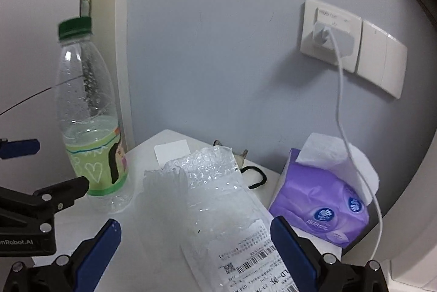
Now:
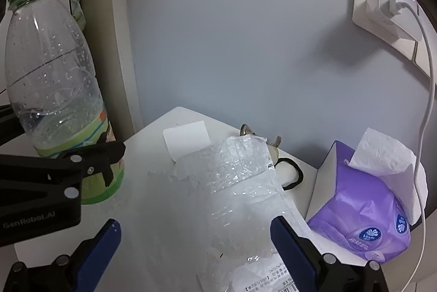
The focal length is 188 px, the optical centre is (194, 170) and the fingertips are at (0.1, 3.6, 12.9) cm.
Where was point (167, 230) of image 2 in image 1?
[158, 215]
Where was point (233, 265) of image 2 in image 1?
[208, 238]
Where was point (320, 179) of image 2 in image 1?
[280, 179]
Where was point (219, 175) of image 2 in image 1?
[197, 176]
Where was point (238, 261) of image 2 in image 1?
[212, 236]
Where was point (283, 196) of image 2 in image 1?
[247, 190]
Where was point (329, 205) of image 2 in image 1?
[283, 193]
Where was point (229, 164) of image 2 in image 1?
[204, 168]
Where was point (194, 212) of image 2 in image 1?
[178, 203]
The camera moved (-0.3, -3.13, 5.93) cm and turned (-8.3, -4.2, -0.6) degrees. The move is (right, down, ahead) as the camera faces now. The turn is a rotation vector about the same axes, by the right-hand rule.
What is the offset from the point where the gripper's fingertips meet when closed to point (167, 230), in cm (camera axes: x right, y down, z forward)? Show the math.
In image 1: (158, 215)
Lens distortion: small
Corrected for the turn = (158, 215) rotated by (8.3, 4.2, 0.6) degrees = (172, 186)
Parallax in y = 186 - 230 = -44 px
Pixels from centre = 186 - 170 = 16 px
Depth = (focal length * move down - pixels from centre * move ahead) / parallax = (188 * (-3.13) - 16 * 5.93) / (-44) = (-588.44 - 94.88) / (-44) = -683.32 / (-44) = 15.5 cm
Right of the camera: about -2.2 cm
Down from the camera: about 5.2 cm
Offset = (right, down, depth) - fingertips = (-2.2, 5.2, 15.5) - (0.1, 3.6, 12.9) = (-2.3, 1.6, 2.6) cm
Is that point where the fingertips would close? no
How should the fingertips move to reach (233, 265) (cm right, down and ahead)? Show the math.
In image 1: (208, 238)
Lens distortion: too large to triangulate
Depth: about 13.3 cm
Right of the camera: about 3.1 cm
Down from the camera: about 7.5 cm
Offset = (right, down, depth) - fingertips = (3.1, 7.5, 13.3) - (0.1, 3.6, 12.9) = (3.0, 3.9, 0.4) cm
Is that point where the fingertips would close? no
